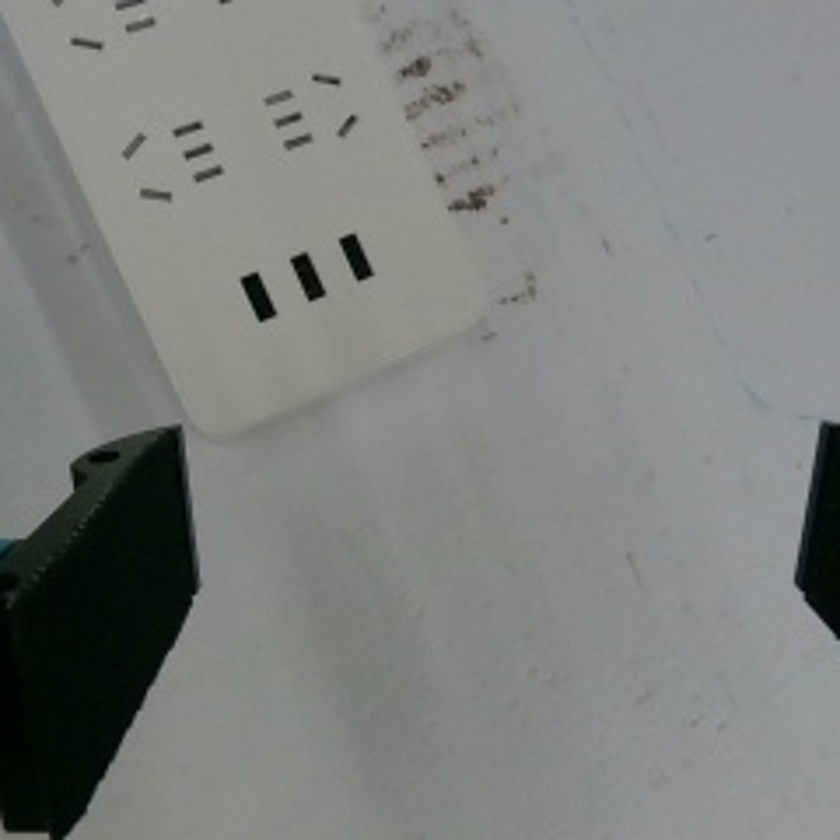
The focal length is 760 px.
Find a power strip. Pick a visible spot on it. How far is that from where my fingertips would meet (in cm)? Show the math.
Where the fingertips would meet: at (475, 463), depth ≈ 11.2 cm
Power strip: at (271, 225), depth ≈ 19.6 cm
Forward = object depth - fingertip depth = 19.6 - 11.2 = 8.4 cm
Right of the fingertips ≈ -4.6 cm
Down from the fingertips ≈ -5.6 cm
Total distance = √(forward² + right² + down²) = √(8.4² + (-4.6)² + (-5.6)²) = 11.1 cm
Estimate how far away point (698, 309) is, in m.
0.253
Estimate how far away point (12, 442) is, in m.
0.206
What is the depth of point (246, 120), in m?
0.197
